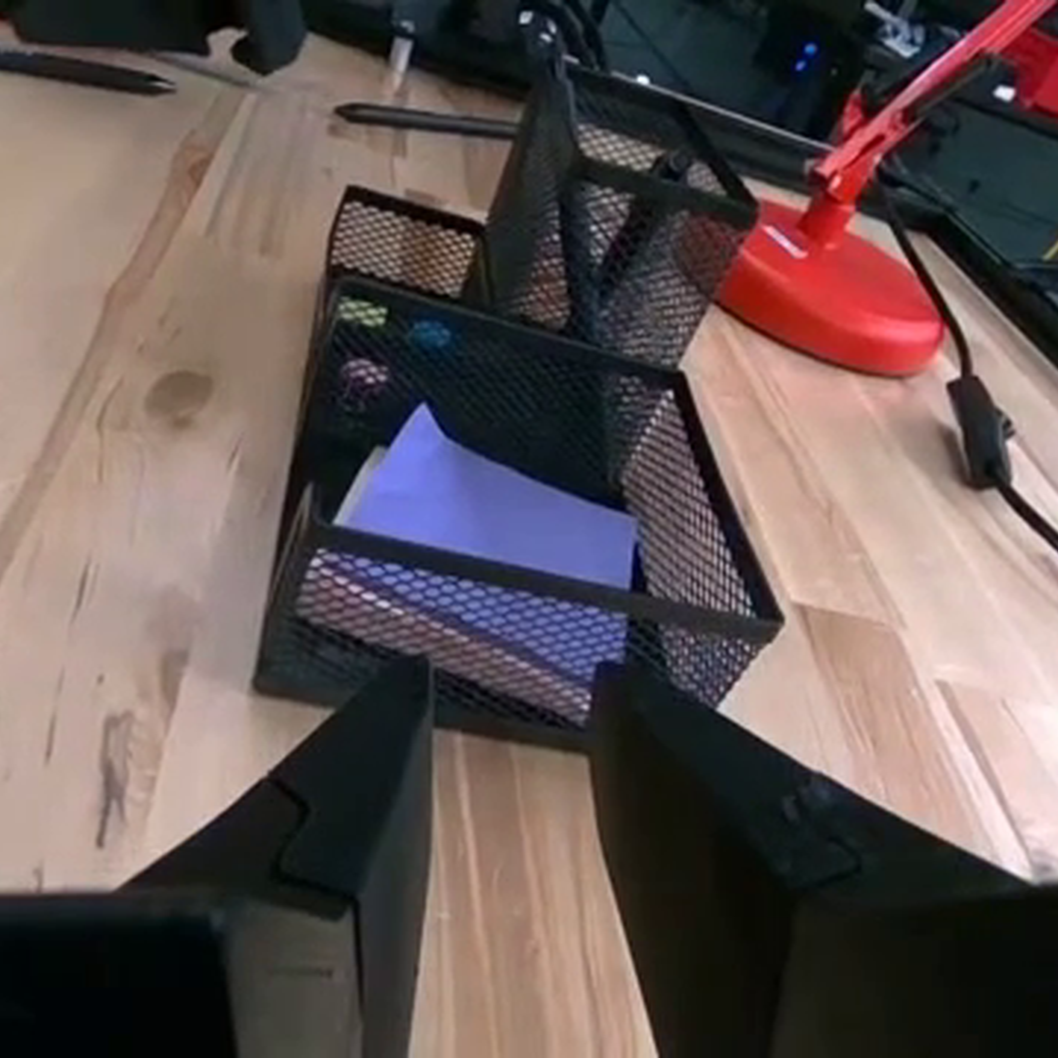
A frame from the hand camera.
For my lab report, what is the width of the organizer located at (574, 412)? about 12.8 centimetres
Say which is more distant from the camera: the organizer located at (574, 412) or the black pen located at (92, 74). the black pen
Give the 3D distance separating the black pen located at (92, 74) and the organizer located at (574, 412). about 30.9 centimetres
